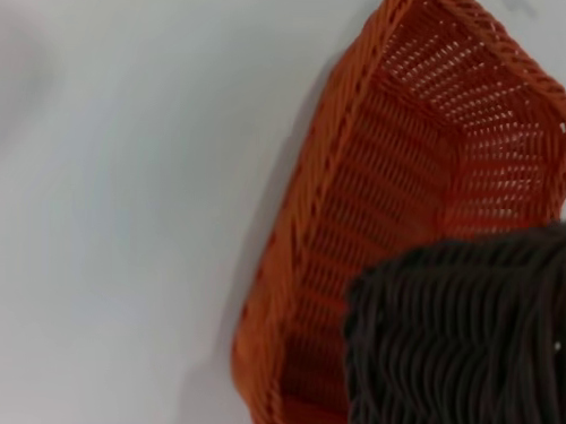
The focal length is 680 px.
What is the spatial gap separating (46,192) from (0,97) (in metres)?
0.052

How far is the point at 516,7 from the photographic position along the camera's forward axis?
1.954ft

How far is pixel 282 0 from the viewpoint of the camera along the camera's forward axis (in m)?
0.450

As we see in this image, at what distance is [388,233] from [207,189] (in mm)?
146

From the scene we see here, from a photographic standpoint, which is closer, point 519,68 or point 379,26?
point 379,26

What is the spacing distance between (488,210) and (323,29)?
0.602 feet

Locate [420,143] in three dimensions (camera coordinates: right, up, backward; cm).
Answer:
(10.4, 5.2, -51.2)

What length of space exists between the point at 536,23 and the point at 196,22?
34.7cm

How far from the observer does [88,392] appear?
36.5 centimetres

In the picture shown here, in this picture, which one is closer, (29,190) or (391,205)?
(29,190)

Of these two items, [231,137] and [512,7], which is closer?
[231,137]

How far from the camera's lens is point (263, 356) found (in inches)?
13.03

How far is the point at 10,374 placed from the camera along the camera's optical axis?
344 mm

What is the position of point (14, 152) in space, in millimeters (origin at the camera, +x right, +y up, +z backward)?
(-135, 30, -351)

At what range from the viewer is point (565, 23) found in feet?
2.090

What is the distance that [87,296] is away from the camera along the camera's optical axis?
1.206ft

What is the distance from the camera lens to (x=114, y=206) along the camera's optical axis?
14.89 inches

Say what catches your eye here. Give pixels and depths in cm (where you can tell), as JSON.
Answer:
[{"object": "orange basket", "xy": [429, 169], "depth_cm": 51.7}, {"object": "brown basket", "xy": [497, 349]}]
